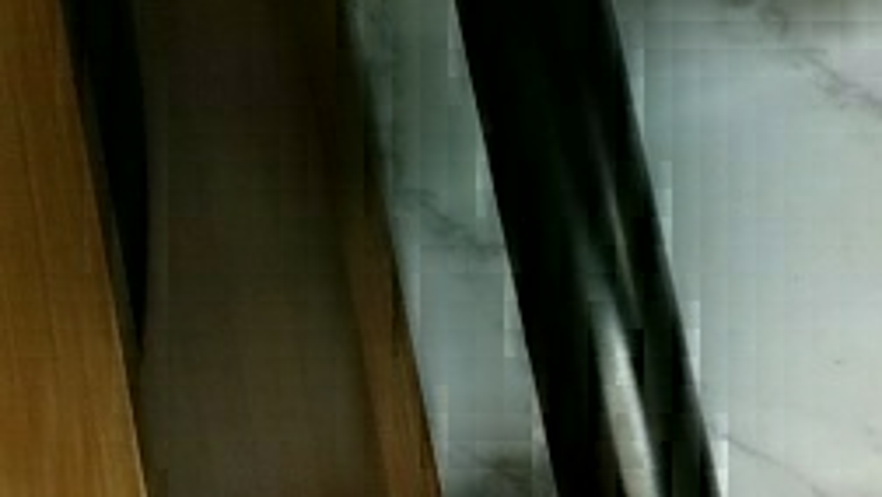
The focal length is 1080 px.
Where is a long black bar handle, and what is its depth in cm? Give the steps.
Position in the image: (603, 330)
Opposite edges: (503, 210), (646, 175)
Size in pixels = sqrt((646 - 503)^2 + (210 - 175)^2) = 147 px
Real size: about 2.0 cm
Depth = focal length * real size / size in pixels = 1080 * 2.0 / 147 = 14.7 cm
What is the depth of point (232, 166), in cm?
16.0
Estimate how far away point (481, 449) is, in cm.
22.7
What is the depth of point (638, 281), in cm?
14.5
